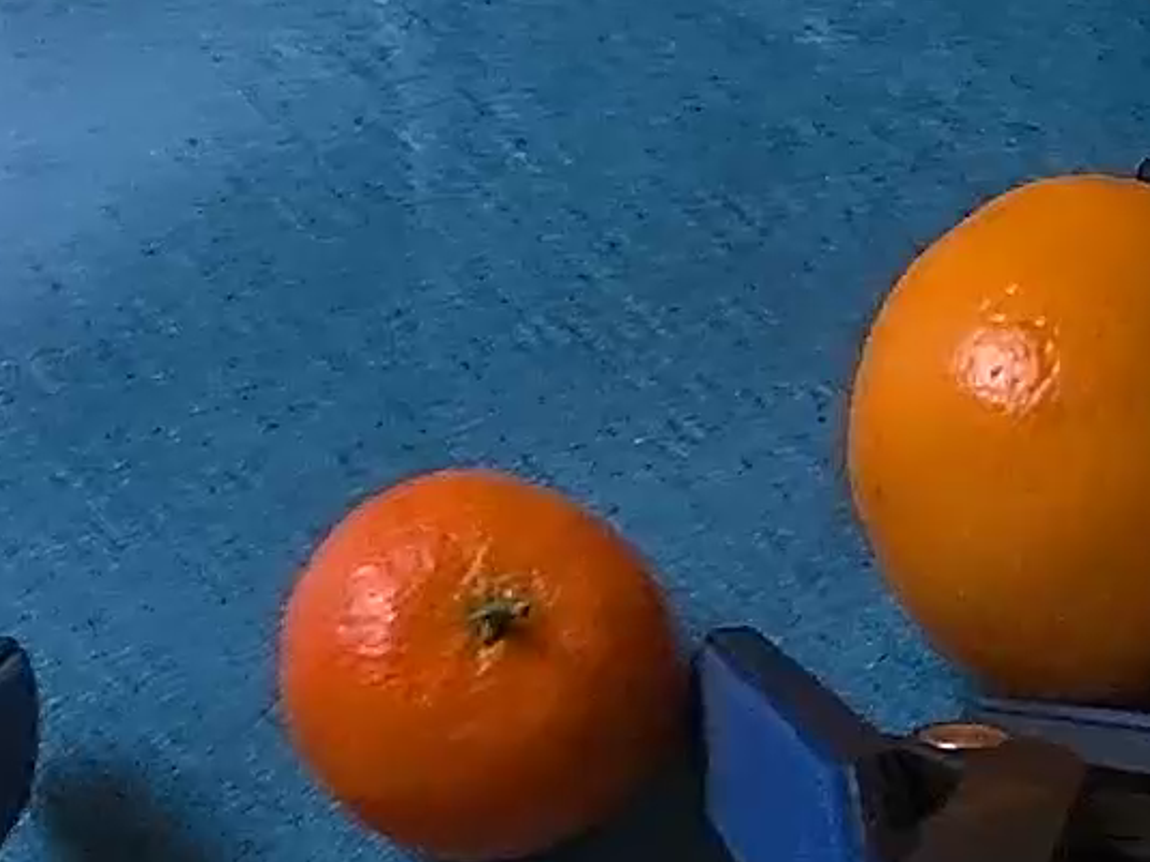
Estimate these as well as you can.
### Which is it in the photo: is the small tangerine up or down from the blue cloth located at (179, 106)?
down

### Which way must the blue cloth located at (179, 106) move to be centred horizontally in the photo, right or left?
right

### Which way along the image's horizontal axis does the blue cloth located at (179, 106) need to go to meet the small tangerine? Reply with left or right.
right

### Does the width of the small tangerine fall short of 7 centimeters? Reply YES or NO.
YES

